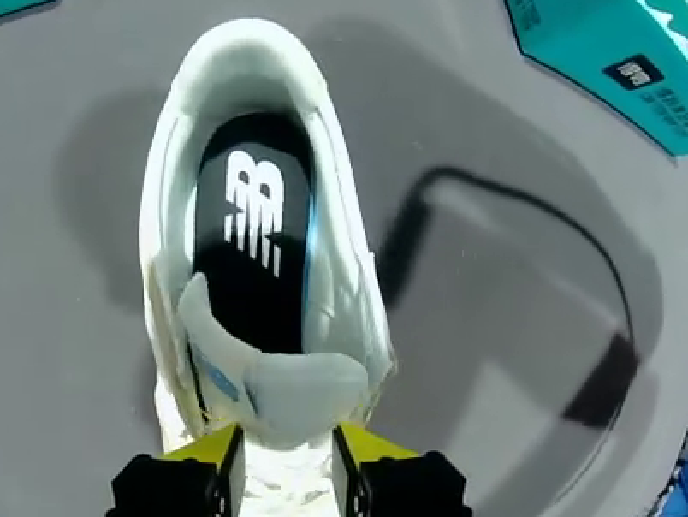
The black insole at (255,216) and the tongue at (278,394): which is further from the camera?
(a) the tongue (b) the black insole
b
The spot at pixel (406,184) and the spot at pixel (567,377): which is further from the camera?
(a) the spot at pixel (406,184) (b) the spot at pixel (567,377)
b
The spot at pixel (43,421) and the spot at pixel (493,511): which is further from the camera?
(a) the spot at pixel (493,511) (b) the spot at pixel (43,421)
a
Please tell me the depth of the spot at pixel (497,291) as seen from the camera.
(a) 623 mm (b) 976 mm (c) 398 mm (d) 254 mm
d
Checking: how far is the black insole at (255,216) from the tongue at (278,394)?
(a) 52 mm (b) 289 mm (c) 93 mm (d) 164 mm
c
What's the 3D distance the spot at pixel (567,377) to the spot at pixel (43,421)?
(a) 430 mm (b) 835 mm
a
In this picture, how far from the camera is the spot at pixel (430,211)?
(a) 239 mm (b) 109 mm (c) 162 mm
a
